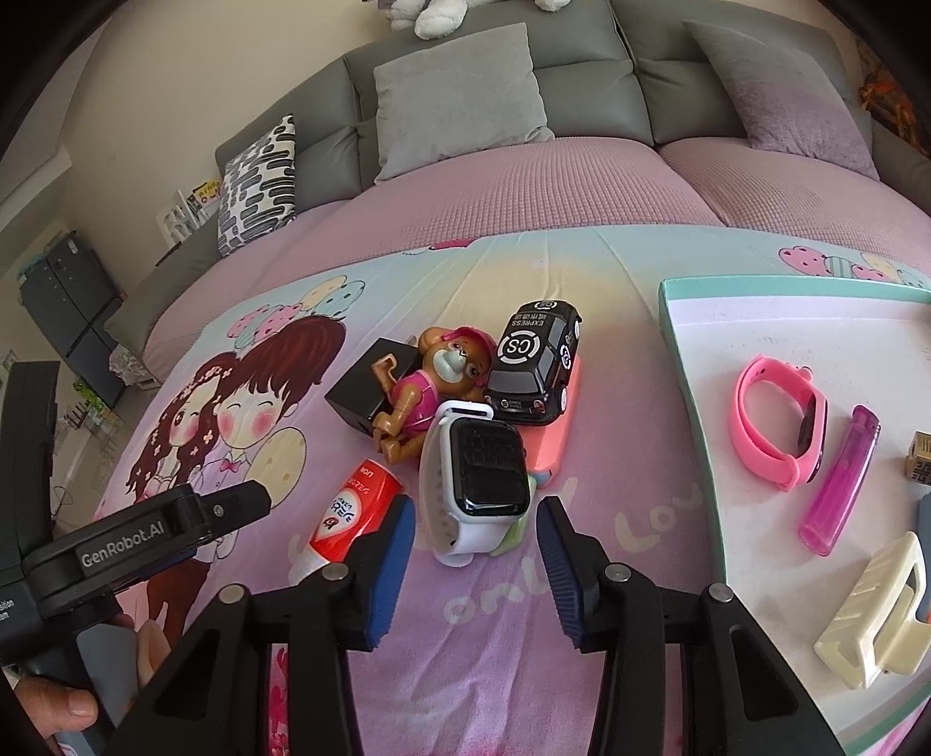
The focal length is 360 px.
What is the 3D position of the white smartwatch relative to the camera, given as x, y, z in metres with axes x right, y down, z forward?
0.000, 0.019, 0.120

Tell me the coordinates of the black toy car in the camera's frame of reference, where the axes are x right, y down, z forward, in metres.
0.022, -0.016, 0.132

